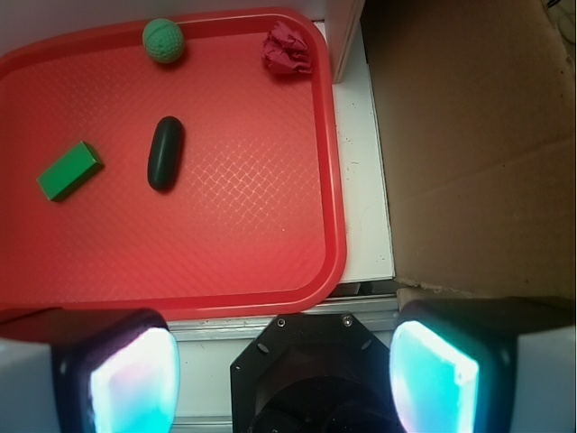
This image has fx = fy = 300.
how far is it pixel (x=156, y=246) to pixel (x=50, y=102)
I need it in m. Round it.
Answer:
0.20 meters
What depth would a depth sensor at the camera report for pixel (x=226, y=29)? I need it in m. Round it.
Answer:
0.30 meters
please estimate depth for pixel (x=18, y=219)
I need it in m. Round it.
Answer:
0.30 meters
Kindly provide the distance between pixel (x=18, y=219) and pixel (x=338, y=182). I need it in m. Round it.
Answer:
0.34 meters
Depth of pixel (x=362, y=59) from the viewer? I need it in m. Round it.
Answer:
0.31 meters
In this image, is pixel (x=50, y=102) over 0.7 meters away from the camera?
Answer:
no
